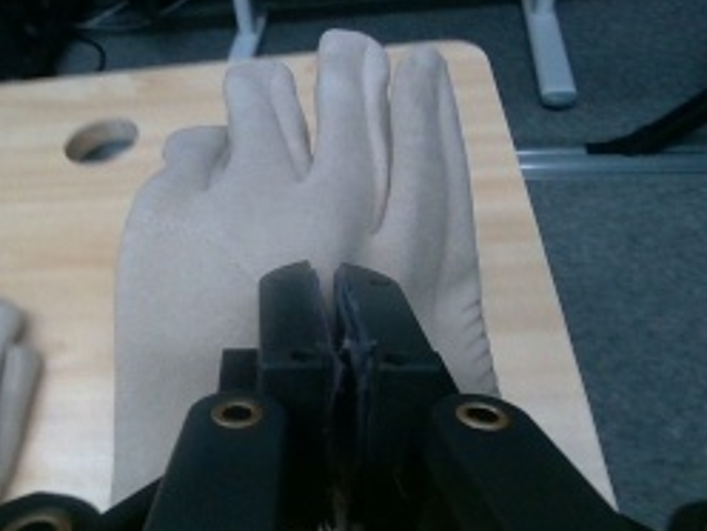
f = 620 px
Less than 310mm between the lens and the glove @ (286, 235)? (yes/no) Yes.
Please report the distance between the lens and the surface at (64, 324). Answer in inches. 11.2
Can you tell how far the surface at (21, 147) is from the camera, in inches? 15.4
